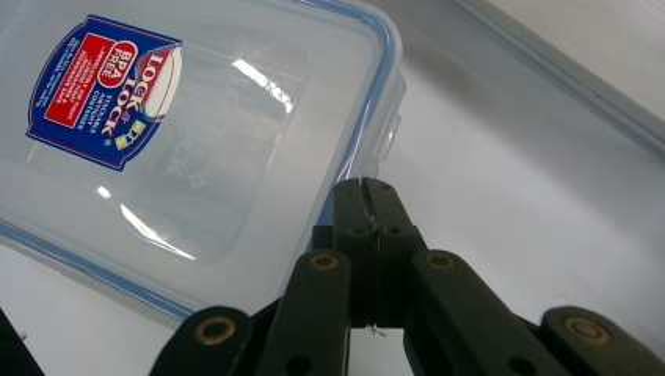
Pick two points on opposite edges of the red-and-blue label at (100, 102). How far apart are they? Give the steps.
Physical size: about 5.0 cm
Endpoints: (79, 156), (130, 26)
Size in the image = sqrt((130 - 79)^2 + (156 - 26)^2) = 140 px
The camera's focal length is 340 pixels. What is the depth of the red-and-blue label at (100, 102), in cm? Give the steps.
Distance from the camera = focal length * physical size / size in the image = 340 * 5.0 / 140 = 12.1 cm
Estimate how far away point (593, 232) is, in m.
0.161
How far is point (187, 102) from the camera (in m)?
0.117
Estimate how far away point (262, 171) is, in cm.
10.1
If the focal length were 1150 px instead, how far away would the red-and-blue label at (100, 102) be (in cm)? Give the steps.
Distance from the camera = focal length * physical size / size in the image = 1150 * 5.0 / 140 = 41.1 cm
